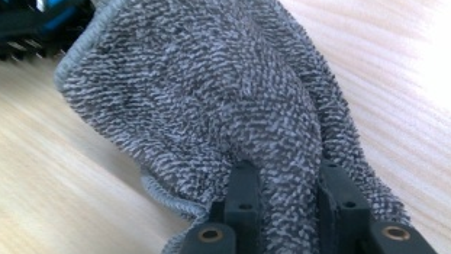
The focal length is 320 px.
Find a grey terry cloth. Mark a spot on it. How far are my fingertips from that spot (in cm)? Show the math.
Where the fingertips would meet: at (281, 183), depth ≈ 11.2 cm
Grey terry cloth: at (193, 74), depth ≈ 9.8 cm
Ahead = object depth - fingertip depth = 9.8 - 11.2 = -1.4 cm
Right of the fingertips ≈ -2.8 cm
Down from the fingertips ≈ -3.5 cm
Distance = sqrt(ahead^2 + right^2 + down^2) = sqrt((-1.4)^2 + (-2.8)^2 + (-3.5)^2) = 4.7 cm
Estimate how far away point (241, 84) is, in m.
0.095
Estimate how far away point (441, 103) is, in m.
0.166
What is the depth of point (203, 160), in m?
0.098
